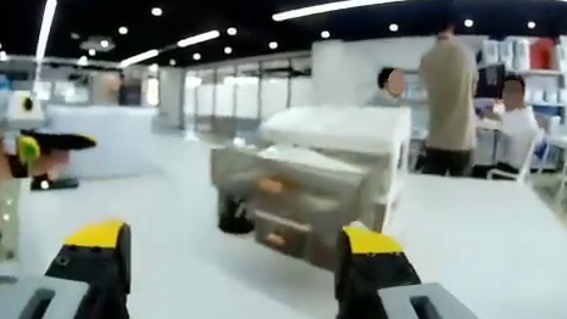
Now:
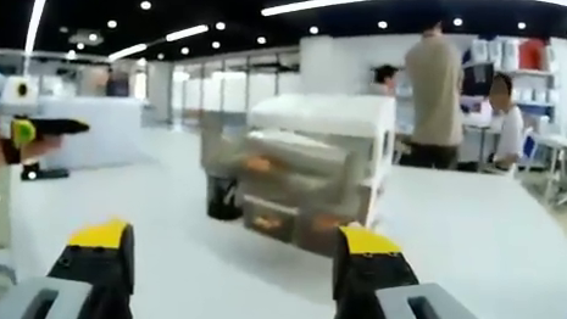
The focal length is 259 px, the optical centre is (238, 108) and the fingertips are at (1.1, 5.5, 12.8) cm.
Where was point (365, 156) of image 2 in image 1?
[379, 172]
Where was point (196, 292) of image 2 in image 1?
[204, 310]
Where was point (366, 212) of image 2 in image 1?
[379, 228]
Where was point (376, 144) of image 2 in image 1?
[391, 158]
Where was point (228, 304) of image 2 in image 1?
out of view
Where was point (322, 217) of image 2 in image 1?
[334, 230]
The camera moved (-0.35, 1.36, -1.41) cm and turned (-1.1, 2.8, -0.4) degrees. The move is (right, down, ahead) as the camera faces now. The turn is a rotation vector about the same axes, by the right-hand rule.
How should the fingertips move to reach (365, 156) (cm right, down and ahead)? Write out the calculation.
In image 1: (379, 172)
Lens distortion: too large to triangulate
Depth by eye ≈ 30.9 cm
Right of the camera ≈ 16.7 cm
Down from the camera ≈ 6.3 cm
Offset = (right, down, depth) - fingertips = (16.7, 6.3, 30.9) - (1.1, 5.5, 12.8) = (15.6, 0.8, 18.1) cm
Would closing now pinch that exact spot? no
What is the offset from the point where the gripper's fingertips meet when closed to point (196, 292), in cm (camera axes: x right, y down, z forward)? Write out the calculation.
In image 1: (204, 310)
Lens distortion: too large to triangulate
Depth by eye ≈ 26.1 cm
Right of the camera ≈ -5.2 cm
Down from the camera ≈ 23.0 cm
Offset = (right, down, depth) - fingertips = (-5.2, 23.0, 26.1) - (1.1, 5.5, 12.8) = (-6.3, 17.5, 13.3) cm
Would closing now pinch that exact spot? no
